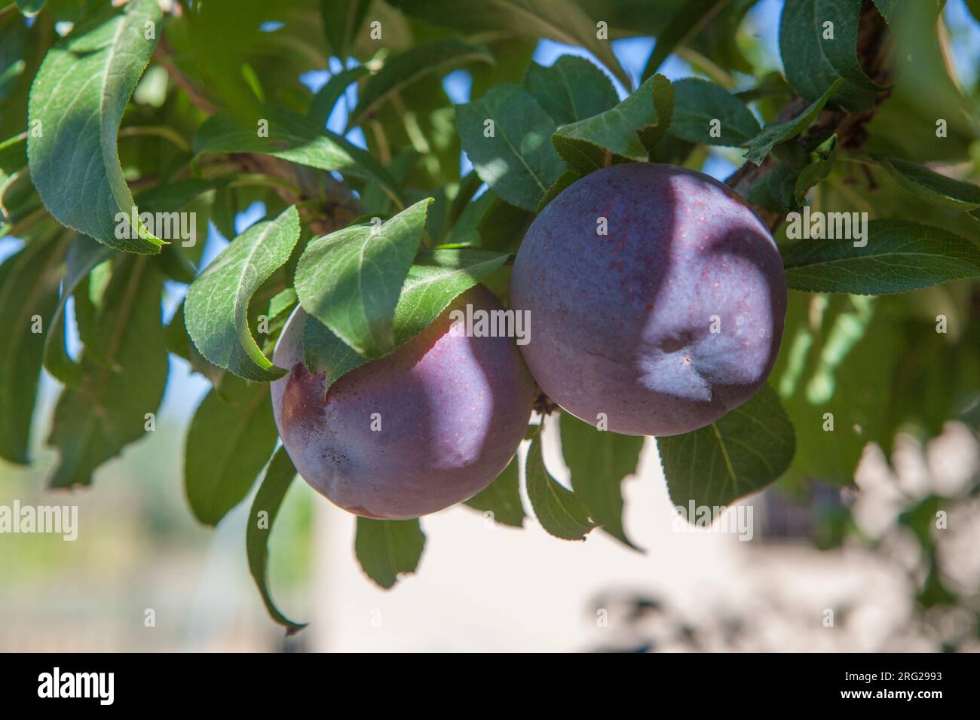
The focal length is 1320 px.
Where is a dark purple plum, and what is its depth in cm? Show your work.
Location: (650, 300)
Endpoints: (559, 194), (740, 404)
Size in pixels = √((740 - 559)² + (404 - 194)²) = 277 px
Physical size ≈ 5.2 cm
Depth = focal length × physical size / size in pixels = 1320 × 5.2 / 277 = 24.8 cm
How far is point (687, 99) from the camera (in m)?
0.297
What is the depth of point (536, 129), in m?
0.282
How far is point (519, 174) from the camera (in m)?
0.278
